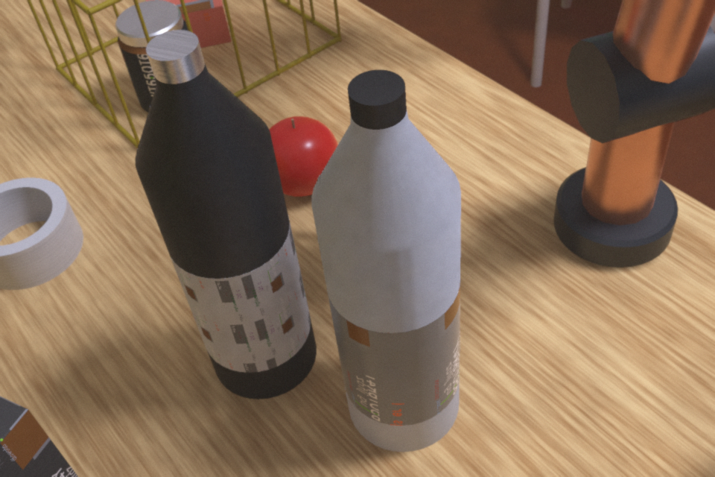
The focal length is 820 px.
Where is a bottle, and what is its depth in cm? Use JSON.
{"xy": [392, 269], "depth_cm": 46.4}
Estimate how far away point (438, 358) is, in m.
0.546
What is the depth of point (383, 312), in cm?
49.5
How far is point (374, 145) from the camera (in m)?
0.432
